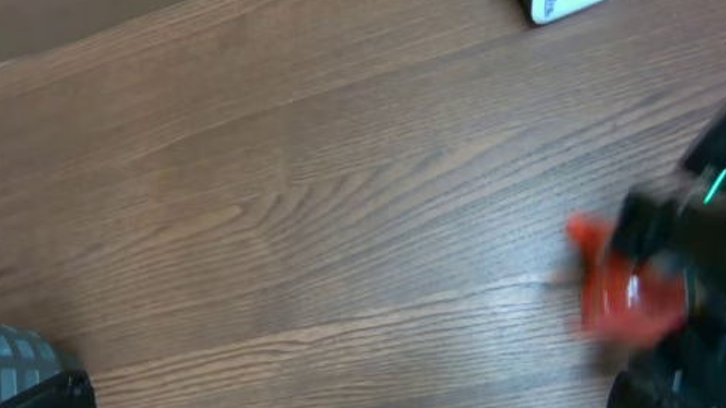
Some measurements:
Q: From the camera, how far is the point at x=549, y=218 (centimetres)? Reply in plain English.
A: The depth of the point at x=549, y=218 is 39.2 cm.
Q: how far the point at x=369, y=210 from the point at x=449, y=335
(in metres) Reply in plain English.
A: The actual distance between the point at x=369, y=210 and the point at x=449, y=335 is close to 0.122 m.
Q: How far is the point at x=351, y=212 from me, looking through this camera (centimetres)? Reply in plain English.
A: The range from the camera to the point at x=351, y=212 is 42.5 cm.
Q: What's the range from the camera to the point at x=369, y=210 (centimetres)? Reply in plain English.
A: The camera is separated from the point at x=369, y=210 by 42.2 cm.
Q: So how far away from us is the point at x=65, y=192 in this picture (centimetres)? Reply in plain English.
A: In this image, the depth of the point at x=65, y=192 is roughly 49.2 cm.
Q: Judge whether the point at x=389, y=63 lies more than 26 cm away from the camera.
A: yes
